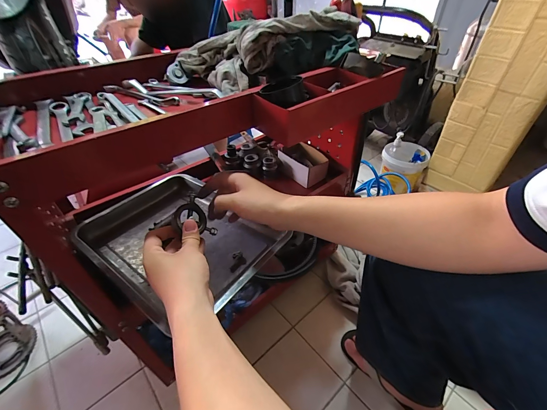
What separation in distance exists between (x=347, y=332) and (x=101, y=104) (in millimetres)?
845

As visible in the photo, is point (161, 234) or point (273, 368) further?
point (273, 368)

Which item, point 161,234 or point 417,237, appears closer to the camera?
point 417,237

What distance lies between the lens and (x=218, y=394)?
19.8 cm

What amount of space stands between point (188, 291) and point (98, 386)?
685 millimetres

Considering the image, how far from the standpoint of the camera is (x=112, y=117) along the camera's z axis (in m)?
0.433

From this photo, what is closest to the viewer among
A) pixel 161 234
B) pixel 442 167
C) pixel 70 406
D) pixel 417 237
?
pixel 417 237

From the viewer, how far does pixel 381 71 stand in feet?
1.495

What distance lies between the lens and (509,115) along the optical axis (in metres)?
0.882

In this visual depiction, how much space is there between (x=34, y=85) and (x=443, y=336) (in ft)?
2.548

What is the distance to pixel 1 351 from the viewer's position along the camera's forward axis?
0.744 meters

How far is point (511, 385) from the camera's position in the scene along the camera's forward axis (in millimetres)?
306

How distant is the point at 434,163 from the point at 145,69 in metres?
1.141

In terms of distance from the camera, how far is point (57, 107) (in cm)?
45.4

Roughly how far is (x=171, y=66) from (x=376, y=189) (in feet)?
3.255

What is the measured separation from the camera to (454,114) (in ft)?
3.319

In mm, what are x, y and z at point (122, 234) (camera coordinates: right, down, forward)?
(-335, 65, 590)

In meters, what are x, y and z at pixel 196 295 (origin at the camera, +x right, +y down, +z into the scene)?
(-0.081, 0.096, 0.283)

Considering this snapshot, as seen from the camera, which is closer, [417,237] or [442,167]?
[417,237]

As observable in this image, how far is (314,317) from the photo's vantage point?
860 mm

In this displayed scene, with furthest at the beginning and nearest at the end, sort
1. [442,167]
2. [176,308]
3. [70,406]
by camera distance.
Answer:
[442,167] → [70,406] → [176,308]

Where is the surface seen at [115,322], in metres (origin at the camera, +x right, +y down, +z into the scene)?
(-0.261, 0.194, 0.441)

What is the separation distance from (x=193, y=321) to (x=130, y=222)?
445mm
